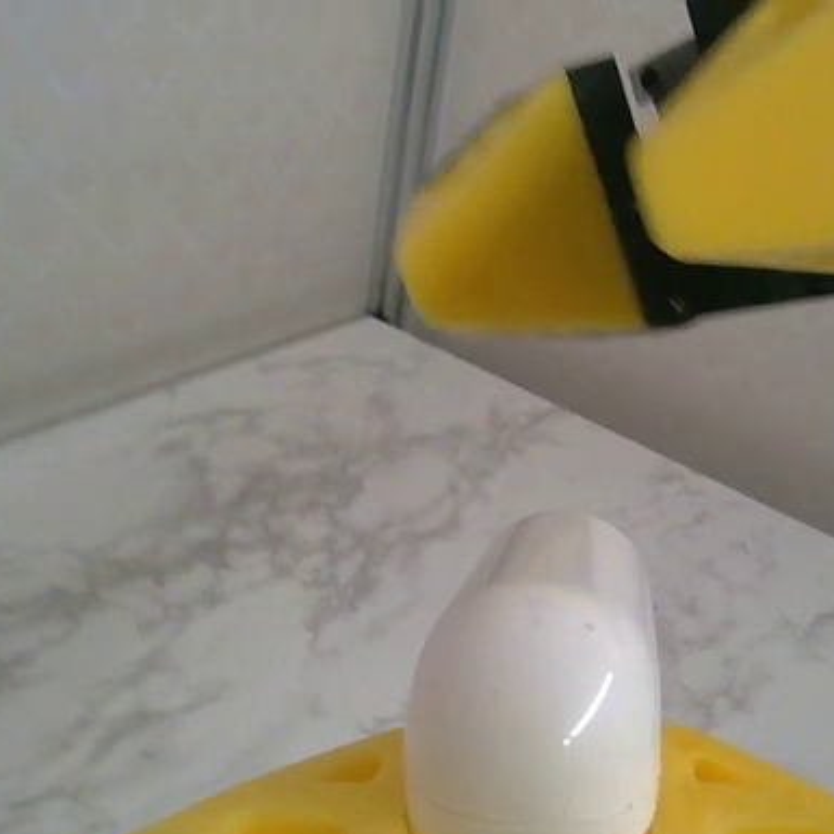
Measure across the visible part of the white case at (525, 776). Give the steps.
Physical size ~ 2.0 cm
Opposite edges: (406, 776), (659, 776)
Size in pixels = 659 - 406 = 253 px
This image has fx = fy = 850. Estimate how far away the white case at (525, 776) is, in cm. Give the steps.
Depth = focal length * physical size / size in pixels = 850 * 2.0 / 253 = 6.7 cm
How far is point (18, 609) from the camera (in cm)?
44.9
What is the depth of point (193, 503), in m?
0.553
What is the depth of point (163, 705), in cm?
42.1
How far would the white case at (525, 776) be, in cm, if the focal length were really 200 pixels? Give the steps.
Depth = focal length * physical size / size in pixels = 200 * 2.0 / 253 = 1.6 cm
